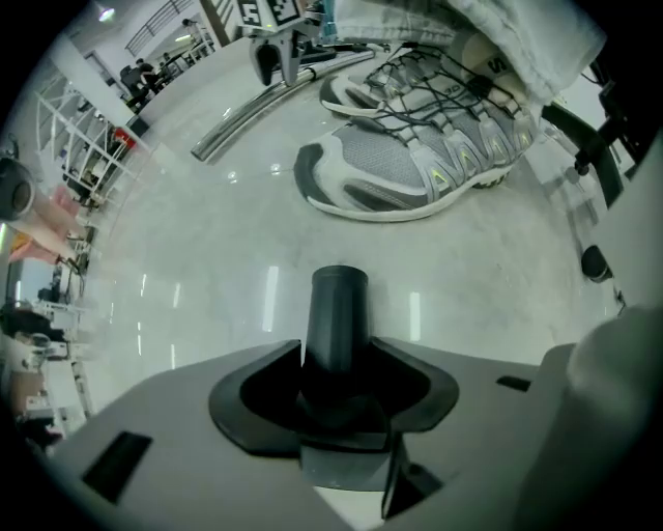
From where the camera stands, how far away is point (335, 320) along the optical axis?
9.7 cm

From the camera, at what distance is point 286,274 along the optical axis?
0.141 meters

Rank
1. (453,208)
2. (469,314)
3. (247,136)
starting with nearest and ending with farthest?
(469,314) → (453,208) → (247,136)

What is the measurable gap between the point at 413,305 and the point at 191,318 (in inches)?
9.19

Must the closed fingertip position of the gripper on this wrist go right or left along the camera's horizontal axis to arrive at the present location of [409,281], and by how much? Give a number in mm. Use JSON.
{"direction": "right", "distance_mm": 57}

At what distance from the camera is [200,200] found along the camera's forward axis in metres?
0.186

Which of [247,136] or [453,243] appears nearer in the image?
[453,243]

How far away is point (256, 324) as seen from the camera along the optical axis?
13.1 centimetres

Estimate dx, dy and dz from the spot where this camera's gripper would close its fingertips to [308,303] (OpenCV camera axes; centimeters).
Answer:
(-2.9, -2.0, 2.1)

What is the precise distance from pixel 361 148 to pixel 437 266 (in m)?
0.118

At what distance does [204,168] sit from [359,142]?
0.941 ft

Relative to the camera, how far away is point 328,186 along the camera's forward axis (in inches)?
4.63

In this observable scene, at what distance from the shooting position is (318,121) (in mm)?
204

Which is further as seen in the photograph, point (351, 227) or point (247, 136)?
point (247, 136)

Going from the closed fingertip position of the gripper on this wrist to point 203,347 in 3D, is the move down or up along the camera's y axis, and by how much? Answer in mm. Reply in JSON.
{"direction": "down", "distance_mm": 37}

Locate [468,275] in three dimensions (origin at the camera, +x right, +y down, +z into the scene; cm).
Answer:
(12.7, 1.0, 11.9)

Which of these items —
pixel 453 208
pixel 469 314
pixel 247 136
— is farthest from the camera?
pixel 247 136

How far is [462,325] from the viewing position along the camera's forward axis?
10.9cm

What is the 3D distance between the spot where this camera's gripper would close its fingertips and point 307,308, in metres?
0.039

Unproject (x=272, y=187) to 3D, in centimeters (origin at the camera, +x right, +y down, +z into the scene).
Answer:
(-7.2, -9.4, 17.1)

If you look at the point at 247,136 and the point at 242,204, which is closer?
the point at 242,204

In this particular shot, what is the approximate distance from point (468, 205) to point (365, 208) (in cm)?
12.9

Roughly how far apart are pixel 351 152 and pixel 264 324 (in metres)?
0.162

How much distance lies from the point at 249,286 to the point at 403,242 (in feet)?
0.499

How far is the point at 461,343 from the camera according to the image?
0.105 metres

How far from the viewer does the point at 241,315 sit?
0.442 ft

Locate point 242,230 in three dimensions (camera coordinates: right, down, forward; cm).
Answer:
(-10.0, -3.8, 15.9)
